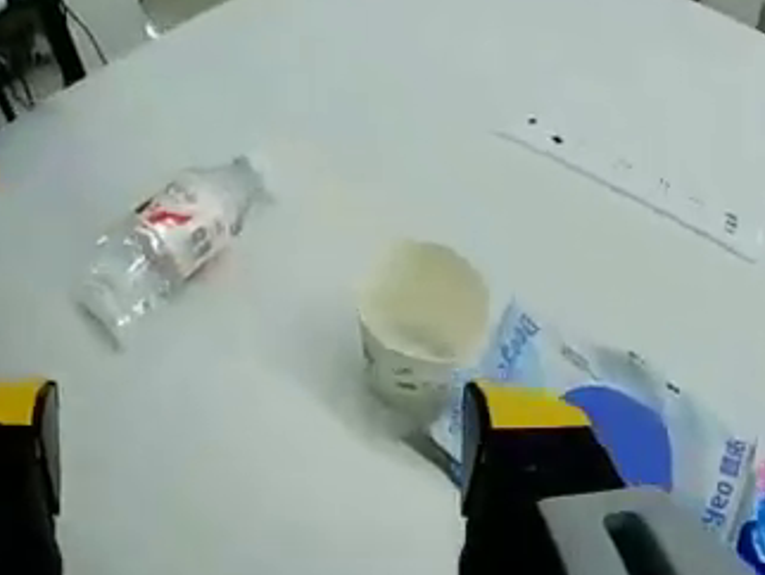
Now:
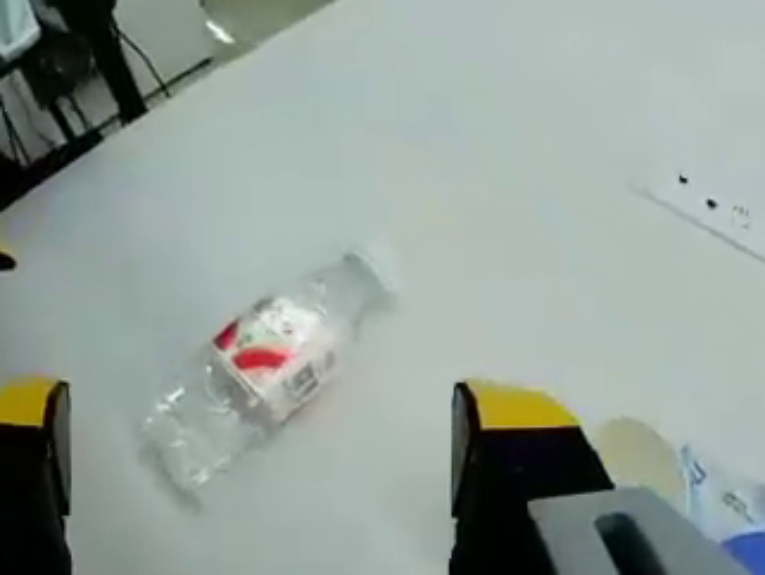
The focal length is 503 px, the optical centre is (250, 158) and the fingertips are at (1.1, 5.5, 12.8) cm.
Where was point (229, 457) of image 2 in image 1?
[142, 304]
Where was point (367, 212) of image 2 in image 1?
[260, 139]
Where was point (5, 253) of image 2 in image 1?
out of view
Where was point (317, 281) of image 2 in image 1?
[210, 173]
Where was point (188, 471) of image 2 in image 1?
[110, 313]
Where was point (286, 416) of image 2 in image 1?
[189, 273]
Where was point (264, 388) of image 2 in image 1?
[169, 240]
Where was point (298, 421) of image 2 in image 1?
[200, 280]
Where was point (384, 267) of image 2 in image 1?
[266, 174]
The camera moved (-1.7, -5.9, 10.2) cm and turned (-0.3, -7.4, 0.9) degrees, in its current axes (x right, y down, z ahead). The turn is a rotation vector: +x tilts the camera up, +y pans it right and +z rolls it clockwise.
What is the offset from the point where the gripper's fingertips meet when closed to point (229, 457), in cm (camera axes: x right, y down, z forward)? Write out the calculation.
Same point in image 1: (142, 304)
Lens distortion: too large to triangulate
Depth by eye ≈ 23.7 cm
Right of the camera ≈ -1.2 cm
Down from the camera ≈ 16.2 cm
From the fingertips = (right, down, depth) - fingertips = (-1.2, 16.2, 23.7) - (1.1, 5.5, 12.8) = (-2.3, 10.7, 10.9) cm
Between the fingers? no
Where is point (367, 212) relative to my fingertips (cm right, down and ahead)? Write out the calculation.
Same point in image 1: (260, 139)
Lens distortion: small
Without the rotation = (260, 139) rotated by (0.3, 7.4, -0.9) degrees = (325, 135)
Shift in y = 135 - 212 = -77 px
Pixels from centre = 135 - 158 = -23 px
Depth = (focal length * move down - pixels from centre * move ahead) / shift = (503 * (-5.9) - (-23) * 10.2) / (-77) = (-2967.7 - (-234.6)) / (-77) = -2733.1 / (-77) = 35.5 cm
Right of the camera = (x - centre x) * depth / focal length = (367 - 250) * 35.5 / 503 = 8.3 cm
Down from the camera = (y - centre y) * depth / focal length = (212 - 158) * 35.5 / 503 = 3.8 cm
From the fingertips = (right, down, depth) - fingertips = (8.3, 3.8, 35.5) - (1.1, 5.5, 12.8) = (7.2, -1.7, 22.7) cm
Between the fingers? no
